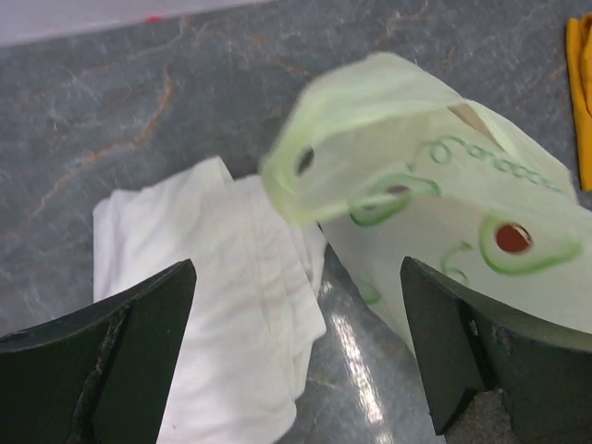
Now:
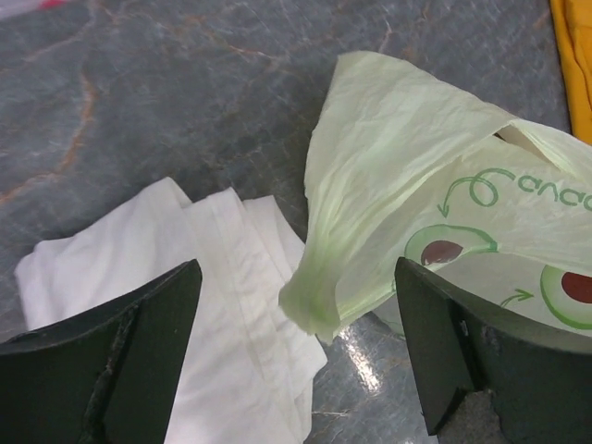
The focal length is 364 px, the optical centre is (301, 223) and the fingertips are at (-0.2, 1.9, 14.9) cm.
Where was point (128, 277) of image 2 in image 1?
[176, 228]
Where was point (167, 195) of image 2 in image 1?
[215, 171]
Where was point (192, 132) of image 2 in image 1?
[242, 127]
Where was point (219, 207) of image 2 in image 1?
[254, 187]
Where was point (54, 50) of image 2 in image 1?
[149, 53]
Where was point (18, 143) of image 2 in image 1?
[111, 117]
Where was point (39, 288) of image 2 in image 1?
[108, 225]
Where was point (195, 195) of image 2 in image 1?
[237, 175]
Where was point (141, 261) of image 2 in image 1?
[188, 218]
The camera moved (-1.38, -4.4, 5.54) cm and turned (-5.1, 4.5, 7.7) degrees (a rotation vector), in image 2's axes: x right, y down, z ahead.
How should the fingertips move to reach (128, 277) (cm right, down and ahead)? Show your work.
Match in image 1: (176, 228)
Lens distortion: small
Without the rotation = (176, 228) rotated by (5.1, -4.5, -7.7) degrees = (143, 215)
Shift in y = 215 - 277 = -62 px
Pixels from centre = 215 - 223 = -8 px
Depth = (focal length · move down - pixels from centre · move ahead) / shift = (364 · (-4.4) - (-8) · 5.54) / (-62) = (-1601.6 - (-44.32)) / (-62) = -1557.28 / (-62) = 25.1 cm
Right of the camera = (x - centre x) · depth / focal length = (128 - 301) · 25.1 / 364 = -11.9 cm
Down from the camera = (y - centre y) · depth / focal length = (277 - 223) · 25.1 / 364 = 3.7 cm
Offset = (right, down, depth) - fingertips = (-11.9, 3.7, 25.1) - (-0.2, 1.9, 14.9) = (-11.7, 1.8, 10.2) cm
Between the fingers? no
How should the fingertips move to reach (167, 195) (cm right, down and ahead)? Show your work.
Match in image 1: (215, 171)
Lens distortion: small
Without the rotation = (215, 171) rotated by (5.1, -4.5, -7.7) degrees = (174, 150)
Shift in y = 150 - 195 = -45 px
Pixels from centre = 150 - 223 = -73 px
Depth = (focal length · move down - pixels from centre · move ahead) / shift = (364 · (-4.4) - (-73) · 5.54) / (-45) = (-1601.6 - (-404.42)) / (-45) = -1197.18 / (-45) = 26.6 cm
Right of the camera = (x - centre x) · depth / focal length = (167 - 301) · 26.6 / 364 = -9.8 cm
Down from the camera = (y - centre y) · depth / focal length = (195 - 223) · 26.6 / 364 = -2.0 cm
Offset = (right, down, depth) - fingertips = (-9.8, -2.0, 26.6) - (-0.2, 1.9, 14.9) = (-9.6, -3.9, 11.7) cm
Between the fingers? no
